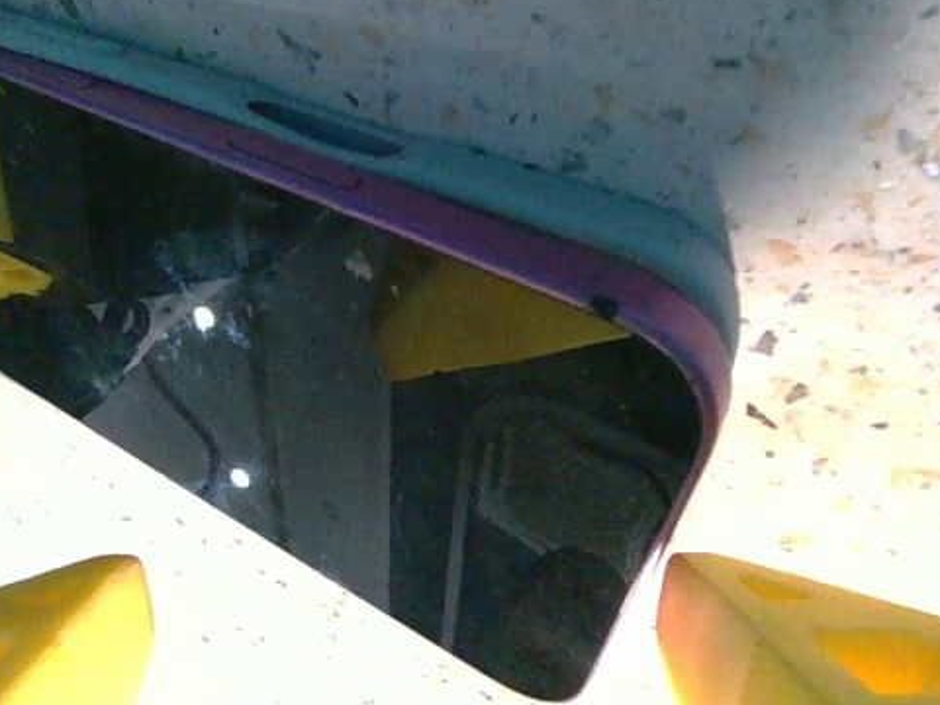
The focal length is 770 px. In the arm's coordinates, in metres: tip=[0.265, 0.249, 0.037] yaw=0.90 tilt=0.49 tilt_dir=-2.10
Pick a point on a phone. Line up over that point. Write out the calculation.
Phone: at (439, 369)
Where the gripper would land: (445, 527)
Error right in the image ≈ -0.001 m
Error up in the image ≈ 0.026 m
Image right, in the arm's axes = (cos(yaw), sin(yaw)) = (cos(0.90), sin(0.90)) = (0.622, 0.783)
Image up, in the arm's axes = (-sin(yaw), cos(yaw)) = (-0.783, 0.622)
Move = error right × image right + error up × image up = -0.001 × (0.622, 0.783) + 0.026 × (-0.783, 0.622) = (-0.021, 0.015) m
Goal = tip + move = (0.265, 0.249) + (-0.021, 0.015) = (0.244, 0.264) m
Length of the move = √((-0.021)² + 0.015²) = 0.026 m
Lined up to begin with (within 0.02 m)? 0.026 ≥ 0.02, so no
